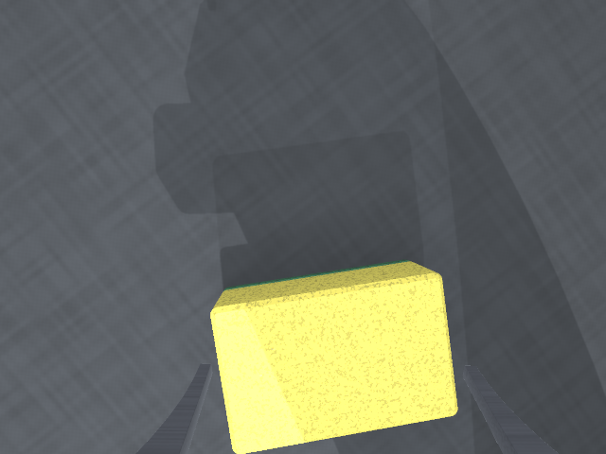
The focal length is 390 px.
Compute the depth of the sponge at column 333, row 354 in camera coordinates. [inches]

6.3 inches.

Estimate the true distance between the sponge at column 333, row 354 and pixel column 121, row 54. [inches]

6.7 inches.

Where along the depth axis is pixel column 327, row 241, counting from the camera, in inches?

7.8 inches.

Along the viewing direction, how far away is pixel column 571, row 317, in inches?

8.2 inches.

Is the gap between the camera and pixel column 341, row 377 smaller than 9 inches?

Yes.

Find the depth of pixel column 28, row 8. [inches]

7.2 inches.

